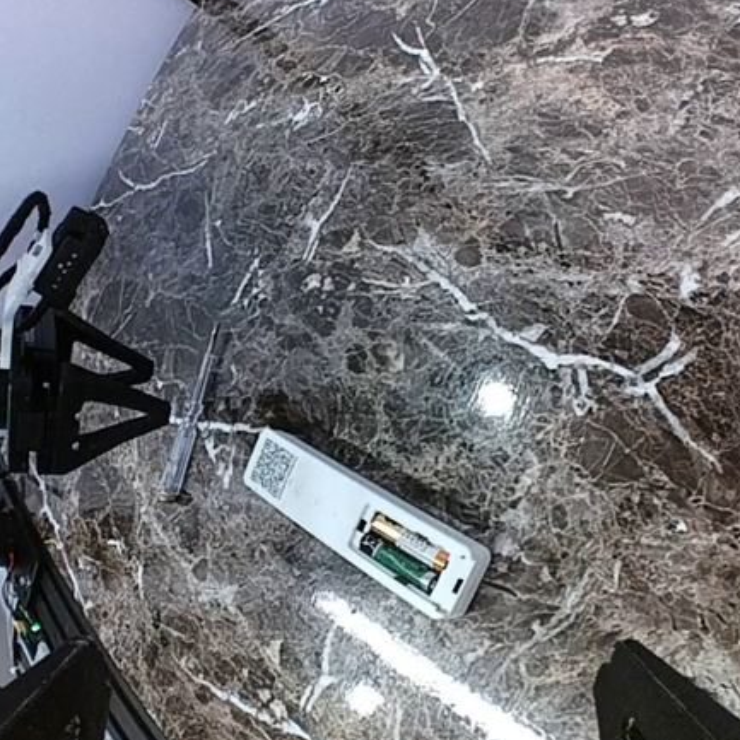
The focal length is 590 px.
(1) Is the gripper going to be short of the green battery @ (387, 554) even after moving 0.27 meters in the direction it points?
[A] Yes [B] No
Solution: [B]
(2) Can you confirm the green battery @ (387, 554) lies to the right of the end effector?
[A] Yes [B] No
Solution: [A]
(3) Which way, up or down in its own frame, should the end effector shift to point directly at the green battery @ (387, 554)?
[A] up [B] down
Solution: [B]
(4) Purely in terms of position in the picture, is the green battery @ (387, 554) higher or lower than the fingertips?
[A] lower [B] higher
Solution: [B]
